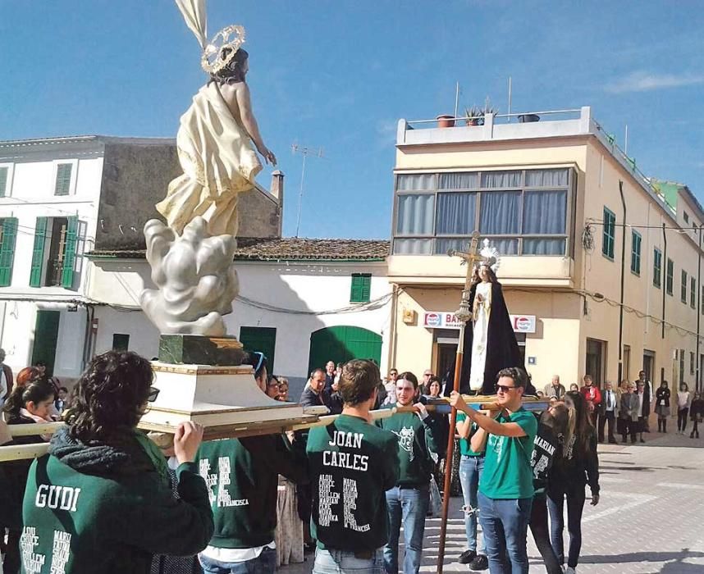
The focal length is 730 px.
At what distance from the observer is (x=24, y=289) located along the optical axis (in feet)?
76.2

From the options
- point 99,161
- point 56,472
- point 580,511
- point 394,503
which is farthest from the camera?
point 99,161

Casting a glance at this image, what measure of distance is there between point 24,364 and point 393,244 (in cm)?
1262

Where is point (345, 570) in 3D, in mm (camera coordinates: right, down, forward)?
(-30, 1390, 3559)

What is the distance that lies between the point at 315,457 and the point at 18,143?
23648mm

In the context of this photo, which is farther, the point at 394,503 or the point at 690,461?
the point at 690,461

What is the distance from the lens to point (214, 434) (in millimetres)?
2930

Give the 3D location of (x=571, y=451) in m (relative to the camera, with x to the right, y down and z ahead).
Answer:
(2.02, 1.51, 6.68)

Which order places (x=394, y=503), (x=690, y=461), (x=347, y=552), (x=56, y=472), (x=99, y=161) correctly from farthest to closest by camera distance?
(x=99, y=161) → (x=690, y=461) → (x=394, y=503) → (x=347, y=552) → (x=56, y=472)

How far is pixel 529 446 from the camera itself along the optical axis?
17.5ft

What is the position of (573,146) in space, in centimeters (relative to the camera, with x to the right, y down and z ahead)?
(551, -351, 1808)

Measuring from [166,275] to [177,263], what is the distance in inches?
3.4

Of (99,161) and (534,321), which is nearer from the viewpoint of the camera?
(534,321)

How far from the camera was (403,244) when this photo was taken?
1906 cm

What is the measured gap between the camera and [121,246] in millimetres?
23484

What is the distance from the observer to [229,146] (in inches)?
140

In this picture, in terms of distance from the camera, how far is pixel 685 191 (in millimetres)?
31031

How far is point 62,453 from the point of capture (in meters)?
2.27

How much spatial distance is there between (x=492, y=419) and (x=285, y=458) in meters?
2.04

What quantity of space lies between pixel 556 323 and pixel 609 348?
11.5 ft

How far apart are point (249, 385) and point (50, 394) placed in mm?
2469

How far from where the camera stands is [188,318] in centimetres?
339

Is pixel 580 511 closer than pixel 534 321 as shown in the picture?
Yes
